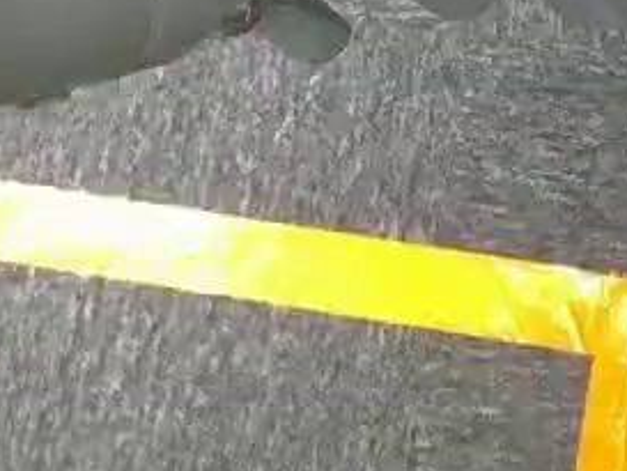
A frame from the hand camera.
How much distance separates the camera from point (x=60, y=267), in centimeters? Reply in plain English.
Approximately 78.5 cm.
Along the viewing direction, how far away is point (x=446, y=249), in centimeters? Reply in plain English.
It's roughly 72.5 cm from the lens.
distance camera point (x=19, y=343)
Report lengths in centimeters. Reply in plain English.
Roughly 78.4 cm from the viewpoint.
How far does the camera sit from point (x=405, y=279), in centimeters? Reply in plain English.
Somewhere near 72.9 cm.
